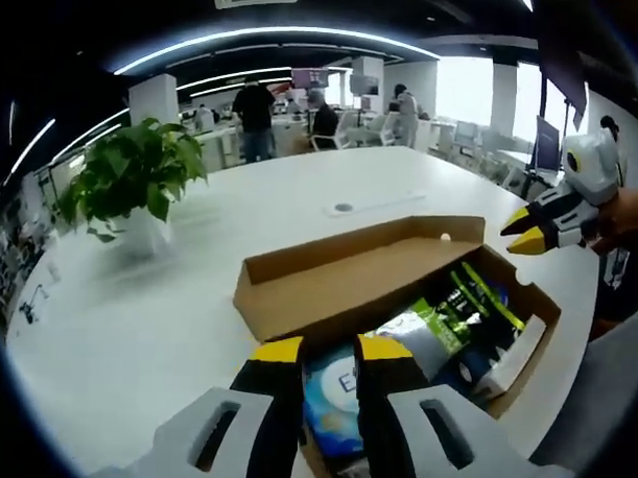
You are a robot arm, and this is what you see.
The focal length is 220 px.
- pixel (302, 82) to pixel (373, 366) depth separation (millimeters): 2594
- pixel (228, 135) to pixel (310, 342) depth separation (millimeters): 2614
- pixel (225, 129) to pixel (344, 428) depth separation (millimeters): 2766
